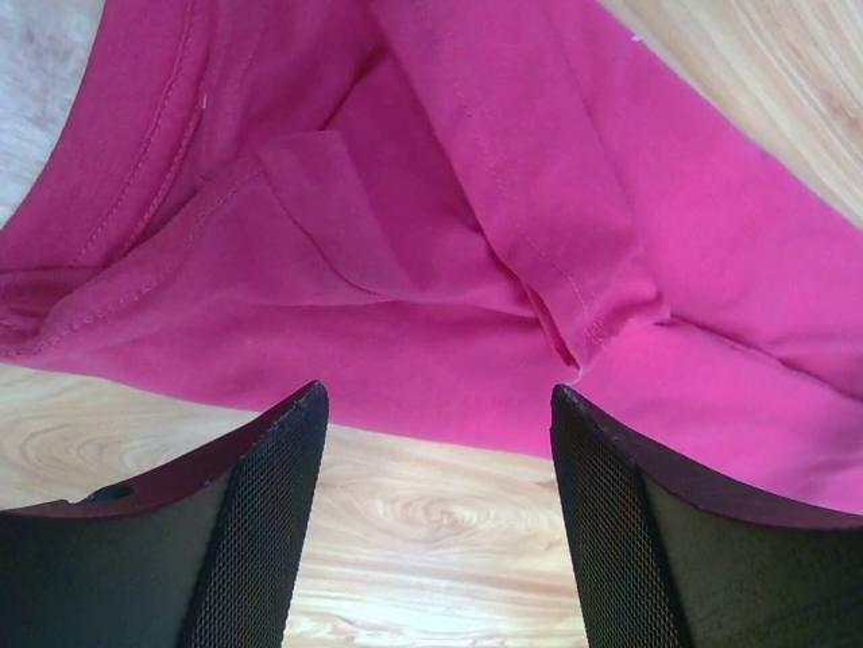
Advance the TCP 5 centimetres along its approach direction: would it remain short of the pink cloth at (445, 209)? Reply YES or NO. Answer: YES
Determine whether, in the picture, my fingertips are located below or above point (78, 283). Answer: below
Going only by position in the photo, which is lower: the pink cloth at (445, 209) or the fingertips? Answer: the fingertips
